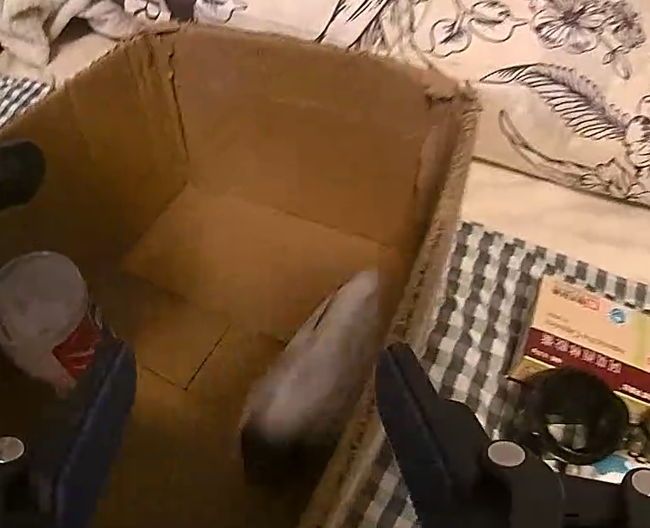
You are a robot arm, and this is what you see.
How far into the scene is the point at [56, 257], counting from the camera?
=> 0.255 m
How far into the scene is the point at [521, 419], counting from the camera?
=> 0.268 m
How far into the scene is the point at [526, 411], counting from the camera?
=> 0.269 m
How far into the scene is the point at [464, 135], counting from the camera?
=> 0.243 m
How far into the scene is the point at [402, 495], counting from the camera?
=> 0.276 m
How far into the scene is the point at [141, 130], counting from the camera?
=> 0.340 m
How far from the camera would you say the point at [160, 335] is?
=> 0.329 m
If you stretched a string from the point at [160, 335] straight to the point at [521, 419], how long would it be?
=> 0.231 m
